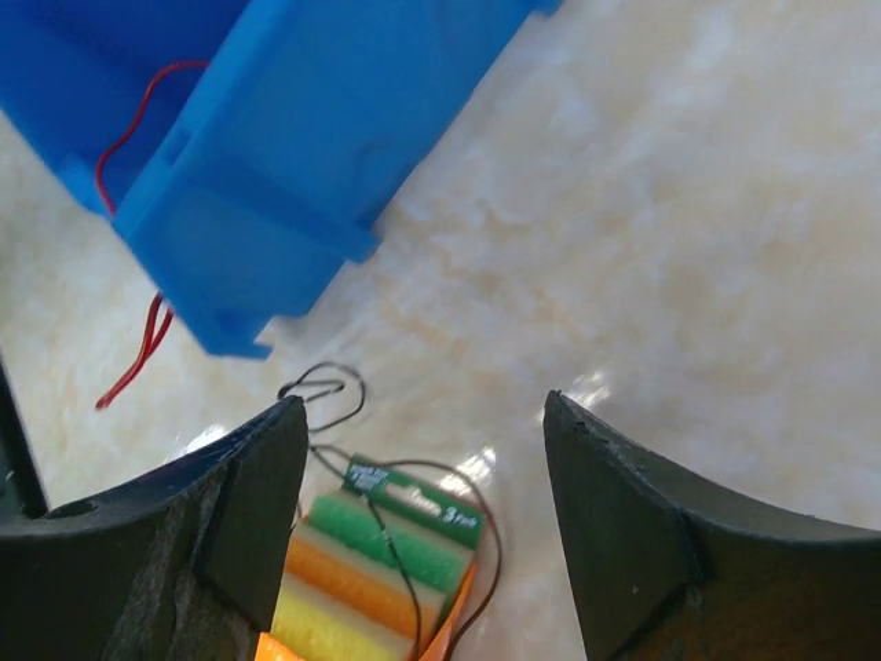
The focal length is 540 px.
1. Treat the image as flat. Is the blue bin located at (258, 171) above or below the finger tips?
above
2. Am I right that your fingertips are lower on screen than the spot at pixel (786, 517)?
no
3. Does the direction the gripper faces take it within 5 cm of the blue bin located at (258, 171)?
no
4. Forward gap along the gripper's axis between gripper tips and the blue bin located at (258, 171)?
approximately 7.3 cm
